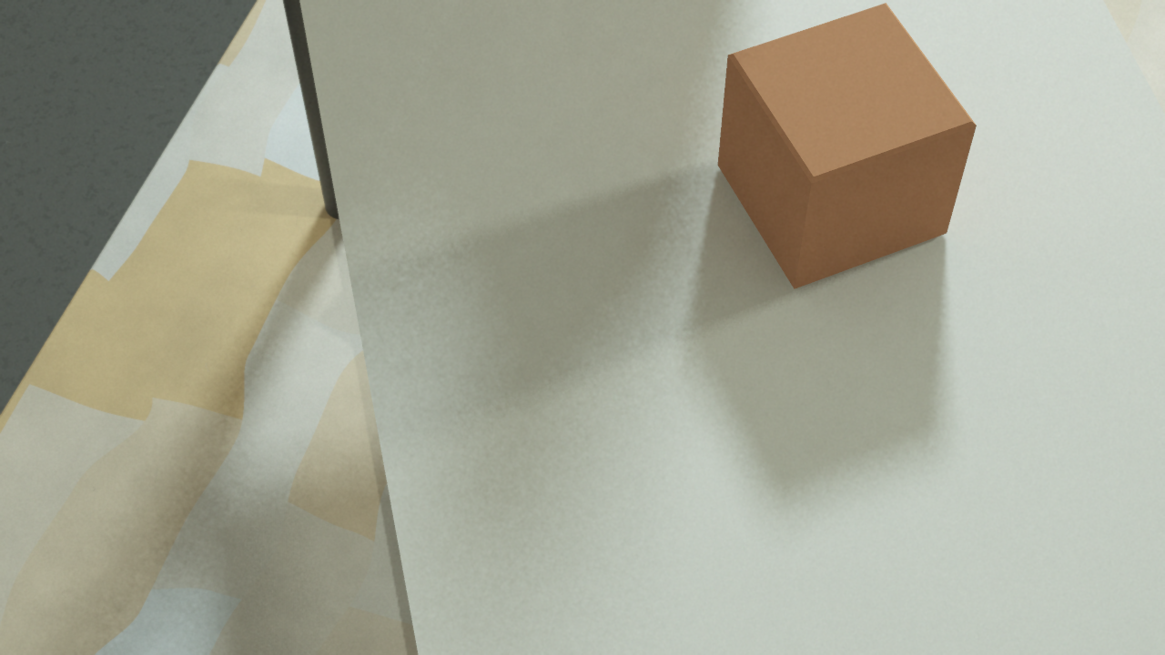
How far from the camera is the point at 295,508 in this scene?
0.791 metres

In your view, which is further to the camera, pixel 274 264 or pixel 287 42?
pixel 287 42

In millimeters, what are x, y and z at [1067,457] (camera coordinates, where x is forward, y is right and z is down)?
(374, 104, 28)

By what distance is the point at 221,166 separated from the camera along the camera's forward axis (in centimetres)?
90.4

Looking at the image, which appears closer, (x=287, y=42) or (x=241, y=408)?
(x=241, y=408)

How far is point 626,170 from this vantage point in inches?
16.49

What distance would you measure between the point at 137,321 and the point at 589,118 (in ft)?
1.567

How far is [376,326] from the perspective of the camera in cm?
39.4

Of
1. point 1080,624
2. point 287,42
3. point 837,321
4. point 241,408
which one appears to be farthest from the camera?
point 287,42

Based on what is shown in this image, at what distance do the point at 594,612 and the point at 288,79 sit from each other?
636 millimetres

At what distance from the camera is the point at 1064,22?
0.445 metres

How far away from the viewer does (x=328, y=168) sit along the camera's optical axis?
33.53 inches

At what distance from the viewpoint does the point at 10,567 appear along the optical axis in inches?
30.54

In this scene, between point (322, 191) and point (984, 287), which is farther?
point (322, 191)

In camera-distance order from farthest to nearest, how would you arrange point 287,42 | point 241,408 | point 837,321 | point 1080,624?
point 287,42 → point 241,408 → point 837,321 → point 1080,624

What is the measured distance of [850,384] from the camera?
384 millimetres

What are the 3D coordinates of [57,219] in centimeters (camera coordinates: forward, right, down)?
(169.3, -50.9, -10.5)

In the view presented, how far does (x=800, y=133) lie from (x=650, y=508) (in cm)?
8.6

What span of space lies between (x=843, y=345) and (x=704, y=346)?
0.102 feet

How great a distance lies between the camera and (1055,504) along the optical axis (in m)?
0.367

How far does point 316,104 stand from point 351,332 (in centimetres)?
11.2

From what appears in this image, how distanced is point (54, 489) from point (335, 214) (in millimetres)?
195

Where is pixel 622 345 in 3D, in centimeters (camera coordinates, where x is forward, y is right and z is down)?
(39.0, 0.9, 0.4)
